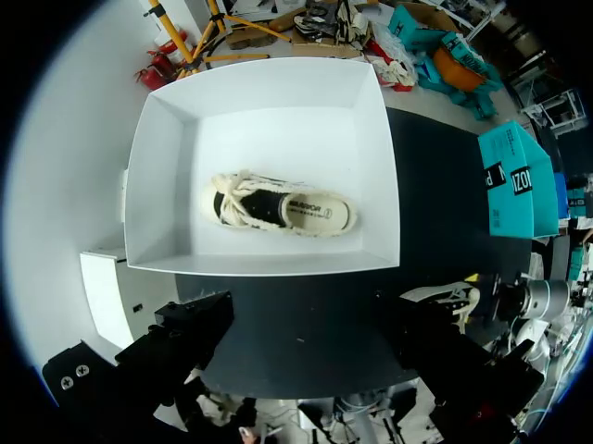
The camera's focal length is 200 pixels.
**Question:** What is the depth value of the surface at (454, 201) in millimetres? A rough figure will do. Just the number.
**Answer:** 347

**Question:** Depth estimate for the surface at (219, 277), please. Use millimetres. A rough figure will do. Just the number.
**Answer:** 341

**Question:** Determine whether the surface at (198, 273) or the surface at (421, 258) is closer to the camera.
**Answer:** surface at (198, 273)

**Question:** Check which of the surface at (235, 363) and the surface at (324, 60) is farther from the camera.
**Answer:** surface at (235, 363)

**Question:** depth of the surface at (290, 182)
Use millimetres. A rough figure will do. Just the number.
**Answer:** 341

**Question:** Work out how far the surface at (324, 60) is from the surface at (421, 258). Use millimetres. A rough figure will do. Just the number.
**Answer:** 399

